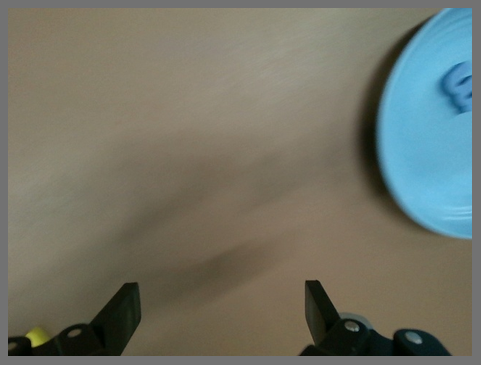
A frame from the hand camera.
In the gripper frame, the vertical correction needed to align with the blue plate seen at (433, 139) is 8.8 cm up.
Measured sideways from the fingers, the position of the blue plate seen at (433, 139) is 17.5 cm to the right.
